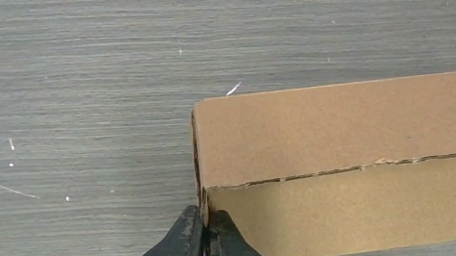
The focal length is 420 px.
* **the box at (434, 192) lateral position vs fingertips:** right 9 cm
